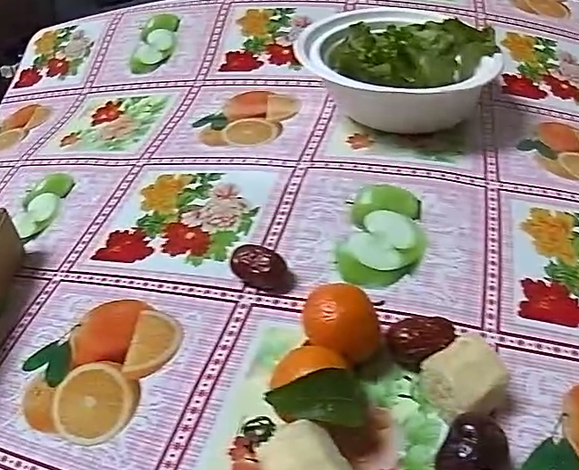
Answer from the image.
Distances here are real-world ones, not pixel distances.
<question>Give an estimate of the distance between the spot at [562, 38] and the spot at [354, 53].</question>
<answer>~9.2 inches.</answer>
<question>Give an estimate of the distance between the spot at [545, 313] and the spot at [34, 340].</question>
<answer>~10.8 inches.</answer>
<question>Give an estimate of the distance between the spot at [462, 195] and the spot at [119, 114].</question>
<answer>~12.1 inches.</answer>
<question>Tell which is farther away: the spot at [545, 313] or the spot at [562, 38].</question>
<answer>The spot at [562, 38].</answer>
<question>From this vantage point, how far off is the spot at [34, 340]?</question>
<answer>~10.9 inches.</answer>
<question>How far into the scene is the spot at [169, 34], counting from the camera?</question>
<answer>~21.1 inches.</answer>
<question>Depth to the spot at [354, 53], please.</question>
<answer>~15.5 inches.</answer>
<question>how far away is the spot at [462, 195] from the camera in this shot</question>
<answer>~13.0 inches.</answer>
